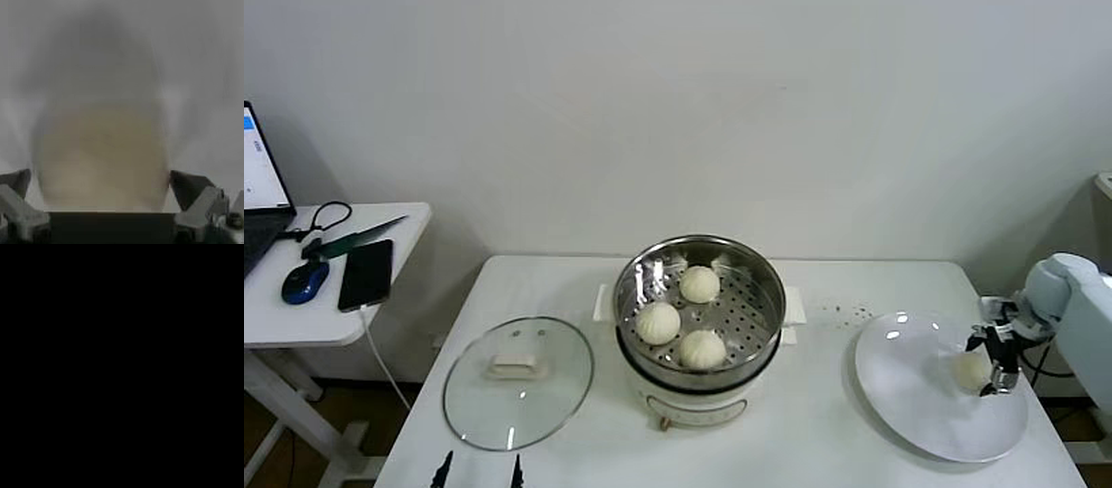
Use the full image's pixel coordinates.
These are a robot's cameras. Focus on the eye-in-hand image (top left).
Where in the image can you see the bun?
[102,153]

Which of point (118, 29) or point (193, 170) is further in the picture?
point (193, 170)

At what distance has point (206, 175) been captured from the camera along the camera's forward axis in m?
0.26

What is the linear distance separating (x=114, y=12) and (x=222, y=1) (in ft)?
0.23

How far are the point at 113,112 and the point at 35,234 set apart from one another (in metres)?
0.12

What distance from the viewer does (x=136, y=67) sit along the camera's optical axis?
240mm

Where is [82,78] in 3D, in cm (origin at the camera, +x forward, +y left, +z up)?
(23.3, 2.6, 2.8)

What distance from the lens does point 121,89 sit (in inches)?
9.44

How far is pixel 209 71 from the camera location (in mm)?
250

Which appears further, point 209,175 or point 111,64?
point 209,175

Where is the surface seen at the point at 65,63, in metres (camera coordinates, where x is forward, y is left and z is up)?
(0.229, 0.036, 0.037)

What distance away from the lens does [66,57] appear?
0.749 feet

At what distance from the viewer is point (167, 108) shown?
0.25 metres

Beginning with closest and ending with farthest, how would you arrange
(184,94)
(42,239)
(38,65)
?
(42,239)
(38,65)
(184,94)

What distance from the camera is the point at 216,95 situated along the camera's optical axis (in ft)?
0.83

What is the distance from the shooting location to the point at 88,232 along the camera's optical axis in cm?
15.8

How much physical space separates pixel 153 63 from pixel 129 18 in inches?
1.31

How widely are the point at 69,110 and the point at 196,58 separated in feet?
0.30
